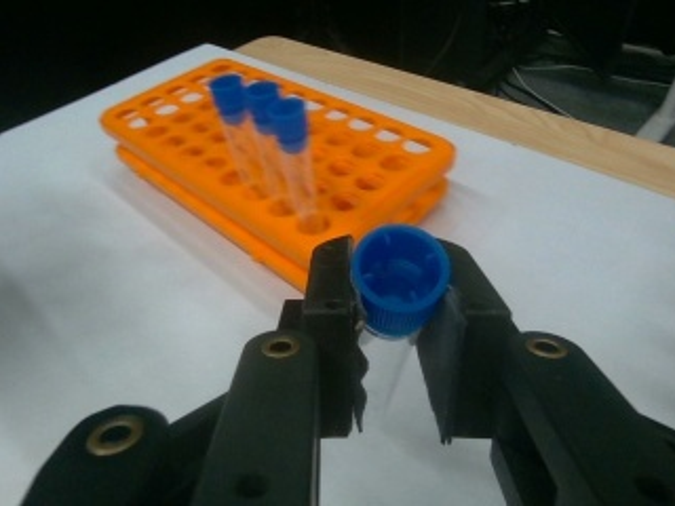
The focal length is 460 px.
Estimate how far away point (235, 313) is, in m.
0.260
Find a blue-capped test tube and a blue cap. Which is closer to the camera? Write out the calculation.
Blue-capped test tube: pixel (228, 89), depth ≈ 20.6 cm
Blue cap: pixel (401, 262), depth ≈ 8.8 cm
Compare the depths: 8.8 < 20.6
Closer to the camera: blue cap
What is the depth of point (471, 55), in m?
1.501
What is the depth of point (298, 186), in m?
0.212
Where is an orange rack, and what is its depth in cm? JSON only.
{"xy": [380, 161], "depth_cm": 27.1}
